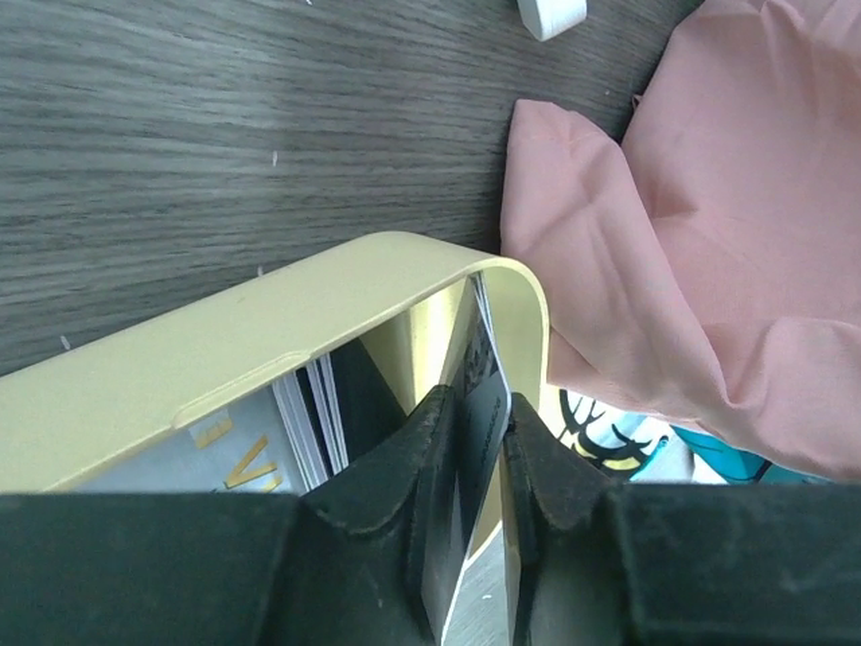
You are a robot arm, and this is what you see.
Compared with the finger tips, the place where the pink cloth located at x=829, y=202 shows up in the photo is higher.
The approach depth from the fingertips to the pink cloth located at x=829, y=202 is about 0.09m.
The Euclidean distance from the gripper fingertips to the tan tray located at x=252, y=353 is 0.06m.
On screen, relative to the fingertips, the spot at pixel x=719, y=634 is lower.
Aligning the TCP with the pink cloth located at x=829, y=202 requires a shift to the right.
